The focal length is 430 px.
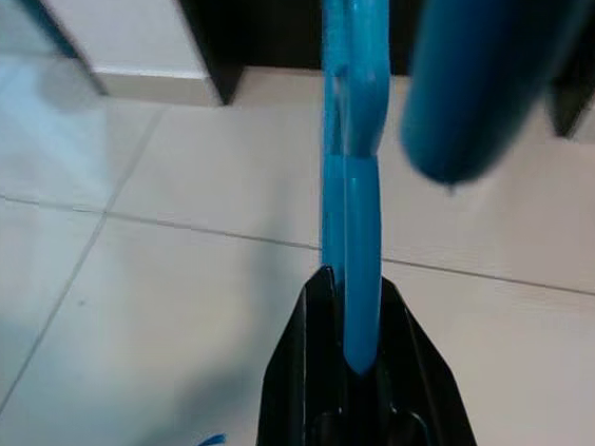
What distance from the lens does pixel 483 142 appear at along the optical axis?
0.341ft

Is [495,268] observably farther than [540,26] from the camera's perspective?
Yes

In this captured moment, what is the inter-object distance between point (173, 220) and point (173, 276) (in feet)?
0.46

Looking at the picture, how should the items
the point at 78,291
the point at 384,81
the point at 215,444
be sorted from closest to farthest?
the point at 384,81 → the point at 215,444 → the point at 78,291

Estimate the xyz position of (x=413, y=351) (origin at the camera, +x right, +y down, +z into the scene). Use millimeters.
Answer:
(20, 22, 72)

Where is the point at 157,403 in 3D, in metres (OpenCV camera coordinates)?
(-0.263, 0.340, 0.807)

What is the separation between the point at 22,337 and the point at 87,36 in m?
0.71

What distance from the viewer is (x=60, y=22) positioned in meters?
1.03

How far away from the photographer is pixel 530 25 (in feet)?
0.25

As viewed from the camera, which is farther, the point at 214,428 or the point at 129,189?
the point at 129,189

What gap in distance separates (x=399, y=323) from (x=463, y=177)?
52 millimetres

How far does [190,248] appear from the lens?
94.9 cm

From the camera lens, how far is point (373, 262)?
2.62 inches

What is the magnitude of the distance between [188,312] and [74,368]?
24.9 centimetres

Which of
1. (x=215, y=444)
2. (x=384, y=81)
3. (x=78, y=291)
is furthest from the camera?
(x=78, y=291)

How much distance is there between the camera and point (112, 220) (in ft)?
3.33

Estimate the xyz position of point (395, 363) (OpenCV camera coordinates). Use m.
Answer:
(0.016, 0.023, 0.069)

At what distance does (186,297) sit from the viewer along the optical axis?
894mm

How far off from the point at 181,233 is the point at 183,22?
0.46 meters

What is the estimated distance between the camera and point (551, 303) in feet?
2.56

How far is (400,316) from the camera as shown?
7.9 centimetres

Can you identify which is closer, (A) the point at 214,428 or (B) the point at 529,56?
(B) the point at 529,56

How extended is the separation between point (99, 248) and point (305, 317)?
1014 millimetres
